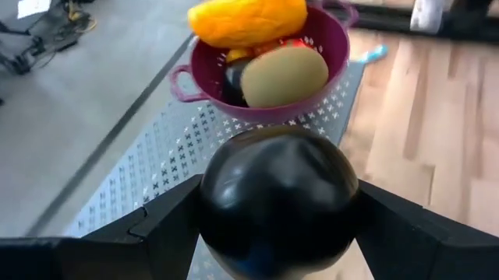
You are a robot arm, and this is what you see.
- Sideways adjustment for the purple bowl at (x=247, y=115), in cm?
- left: 1.5 cm
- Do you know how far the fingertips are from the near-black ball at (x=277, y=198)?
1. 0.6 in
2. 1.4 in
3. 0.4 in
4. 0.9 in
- 2.
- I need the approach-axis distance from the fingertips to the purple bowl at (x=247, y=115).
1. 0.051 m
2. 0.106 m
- 2.
